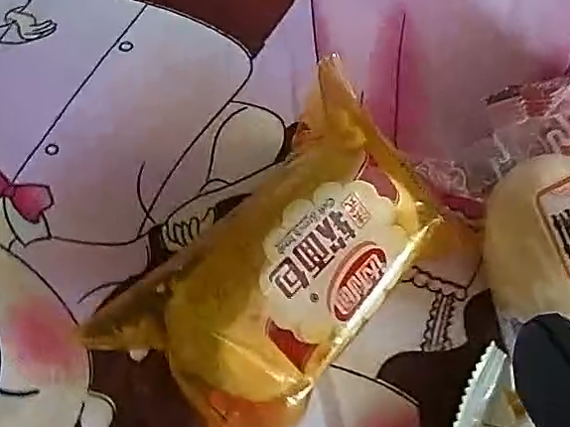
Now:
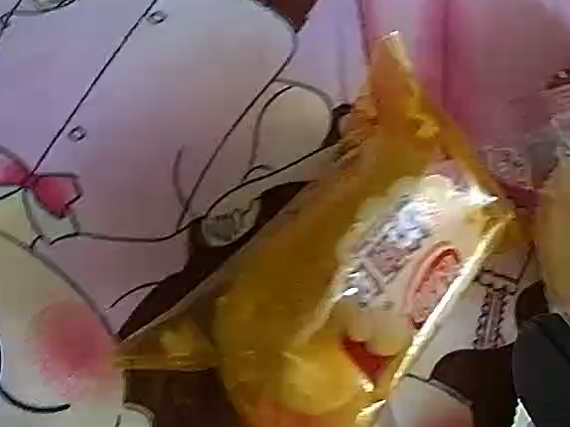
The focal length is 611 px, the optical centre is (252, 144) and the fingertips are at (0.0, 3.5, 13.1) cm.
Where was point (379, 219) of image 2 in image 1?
[305, 220]
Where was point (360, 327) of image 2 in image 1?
[285, 317]
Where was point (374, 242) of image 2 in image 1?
[300, 240]
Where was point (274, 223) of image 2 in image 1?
[216, 226]
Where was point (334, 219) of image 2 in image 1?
[263, 219]
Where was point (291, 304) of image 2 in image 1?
[222, 294]
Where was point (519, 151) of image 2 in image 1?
[458, 162]
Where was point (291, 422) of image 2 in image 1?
[232, 408]
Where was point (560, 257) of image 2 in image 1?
[500, 262]
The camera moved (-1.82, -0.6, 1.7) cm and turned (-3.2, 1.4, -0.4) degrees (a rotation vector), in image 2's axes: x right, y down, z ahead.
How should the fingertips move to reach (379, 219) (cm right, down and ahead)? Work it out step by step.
Same point in image 1: (305, 220)
Lens distortion: small
Without the rotation = (305, 220) rotated by (3.2, -1.4, 0.4) degrees = (289, 186)
Parallax in x = 289 - 379 = -90 px
Pixels from centre = 289 - 252 = 37 px
Depth = (focal length * move right - pixels from centre * move ahead) / parallax = (611 * (-1.82) - 37 * 1.7) / (-90) = (-1112.02 - 62.9) / (-90) = -1174.92 / (-90) = 13.1 cm
Right of the camera = (x - centre x) * depth / focal length = (379 - 252) * 13.1 / 611 = 2.7 cm
Down from the camera = (y - centre y) * depth / focal length = (219 - 144) * 13.1 / 611 = 1.6 cm
From the fingertips = (right, down, depth) - fingertips = (2.7, 1.6, 13.1) - (0.0, 3.5, 13.1) = (2.7, -1.9, 0.0) cm
Between the fingers? no
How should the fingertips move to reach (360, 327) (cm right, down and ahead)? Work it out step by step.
Same point in image 1: (285, 317)
Lens distortion: small
Without the rotation = (285, 317) rotated by (3.2, -1.4, 0.4) degrees = (269, 281)
Parallax in x = 269 - 360 = -91 px
Pixels from centre = 269 - 252 = 17 px
Depth = (focal length * move right - pixels from centre * move ahead) / parallax = (611 * (-1.82) - 17 * 1.7) / (-91) = (-1112.02 - 28.9) / (-91) = -1140.92 / (-91) = 12.5 cm
Right of the camera ≈ 2.3 cm
Down from the camera ≈ 3.9 cm
From the fingertips = (right, down, depth) - fingertips = (2.3, 3.9, 12.5) - (0.0, 3.5, 13.1) = (2.3, 0.4, -0.6) cm
Between the fingers? maybe
